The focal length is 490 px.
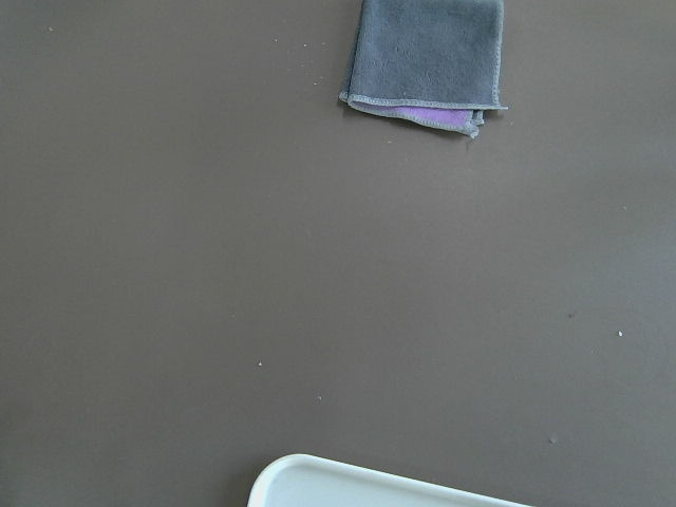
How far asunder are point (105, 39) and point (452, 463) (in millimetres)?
460

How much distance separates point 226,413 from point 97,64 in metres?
0.323

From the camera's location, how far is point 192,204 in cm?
40.2

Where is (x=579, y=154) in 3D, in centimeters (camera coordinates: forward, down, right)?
(40.3, -8.0, 19.8)

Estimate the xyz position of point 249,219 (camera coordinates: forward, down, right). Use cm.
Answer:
(39.7, -2.7, -7.3)

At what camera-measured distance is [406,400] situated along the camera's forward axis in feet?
1.187

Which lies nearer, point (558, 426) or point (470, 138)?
point (558, 426)

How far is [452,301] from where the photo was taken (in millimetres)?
378

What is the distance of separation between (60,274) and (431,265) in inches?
11.65

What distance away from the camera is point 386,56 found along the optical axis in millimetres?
415

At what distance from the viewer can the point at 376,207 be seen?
1.301 feet

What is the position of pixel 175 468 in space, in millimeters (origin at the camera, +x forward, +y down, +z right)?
(355, 158, -119)

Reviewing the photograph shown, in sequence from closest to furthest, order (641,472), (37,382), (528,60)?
(641,472) < (37,382) < (528,60)

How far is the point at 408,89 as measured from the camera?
40.8cm

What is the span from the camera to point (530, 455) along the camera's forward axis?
1.151 feet

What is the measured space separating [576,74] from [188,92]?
0.335 m

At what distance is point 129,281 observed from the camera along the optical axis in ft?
1.273

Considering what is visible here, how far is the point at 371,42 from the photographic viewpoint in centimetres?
41.7

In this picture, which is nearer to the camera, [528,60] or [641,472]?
[641,472]

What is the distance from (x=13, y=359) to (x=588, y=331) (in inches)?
17.39

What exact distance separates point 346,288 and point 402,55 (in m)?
0.205

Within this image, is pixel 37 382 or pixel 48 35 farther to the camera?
pixel 48 35

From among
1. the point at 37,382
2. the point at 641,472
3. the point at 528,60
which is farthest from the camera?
the point at 528,60
